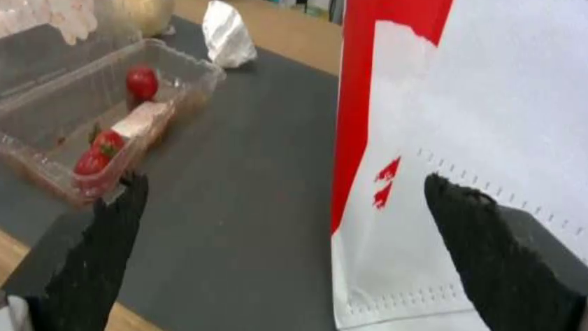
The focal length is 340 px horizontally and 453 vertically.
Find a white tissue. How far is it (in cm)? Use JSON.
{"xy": [228, 40], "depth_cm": 41.7}
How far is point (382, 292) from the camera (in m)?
0.188
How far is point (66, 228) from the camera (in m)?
0.086
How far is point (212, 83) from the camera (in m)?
0.348
